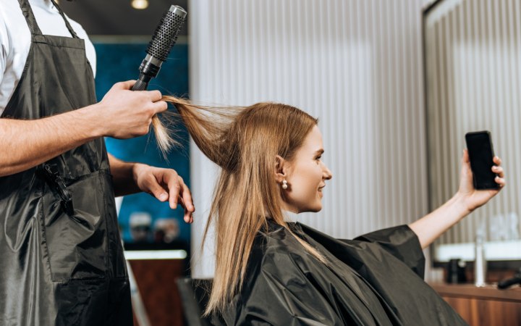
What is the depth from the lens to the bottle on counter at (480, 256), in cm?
296.9
